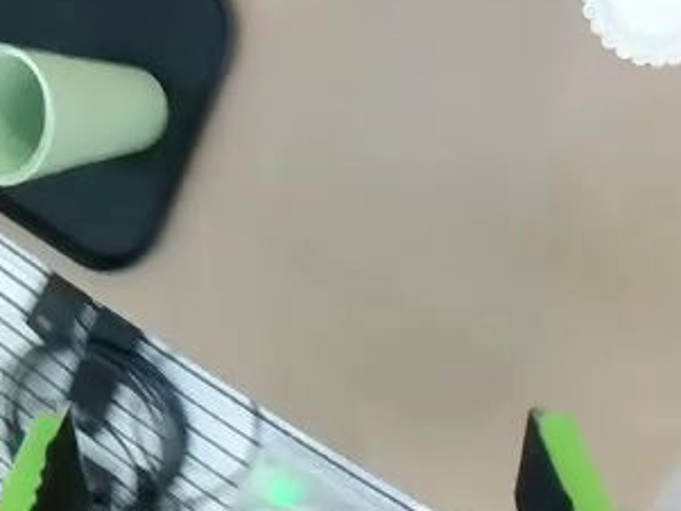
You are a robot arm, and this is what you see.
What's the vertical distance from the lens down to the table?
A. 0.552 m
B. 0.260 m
A
